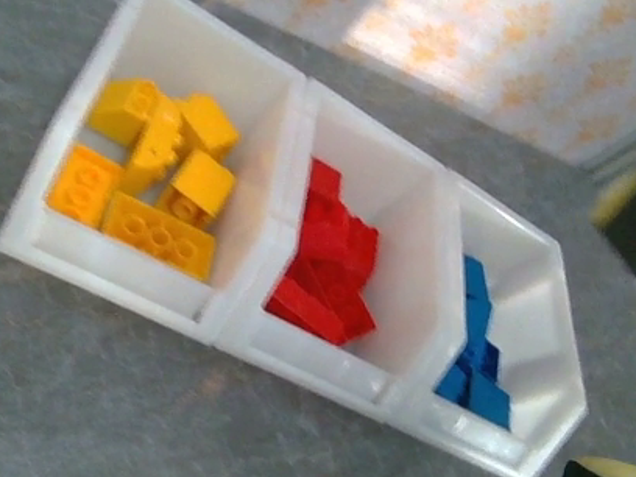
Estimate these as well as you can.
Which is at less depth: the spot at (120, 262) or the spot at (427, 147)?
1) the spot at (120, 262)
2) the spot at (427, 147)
1
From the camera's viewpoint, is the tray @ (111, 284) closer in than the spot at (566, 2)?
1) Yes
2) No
1
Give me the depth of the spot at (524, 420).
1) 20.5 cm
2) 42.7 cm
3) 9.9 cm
2
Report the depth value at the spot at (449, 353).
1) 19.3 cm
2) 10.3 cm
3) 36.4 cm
3
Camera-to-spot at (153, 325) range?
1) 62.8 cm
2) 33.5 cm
2
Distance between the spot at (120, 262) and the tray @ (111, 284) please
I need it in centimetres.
1.2 cm.
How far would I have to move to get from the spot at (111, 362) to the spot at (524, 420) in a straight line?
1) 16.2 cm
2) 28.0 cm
2
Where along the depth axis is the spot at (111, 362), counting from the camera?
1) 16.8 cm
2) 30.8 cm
2
